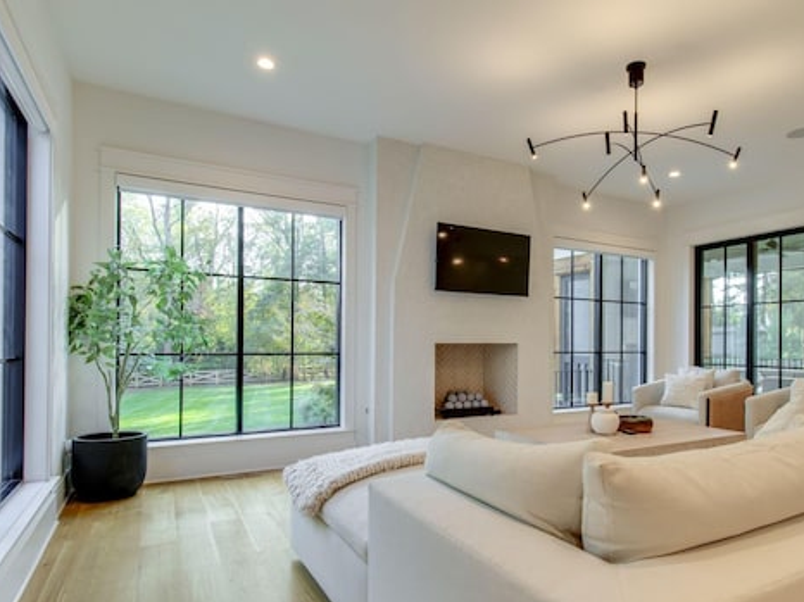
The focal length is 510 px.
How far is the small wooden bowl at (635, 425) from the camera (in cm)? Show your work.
Opposite edges: (618, 424), (653, 425)
Physical size ≈ 24.7 cm
Apparent size = √((653 − 618)² + (425 − 424)²) = 35 px
Depth = focal length × physical size ÷ apparent size = 510 × 24.7 ÷ 35 = 359.9 cm
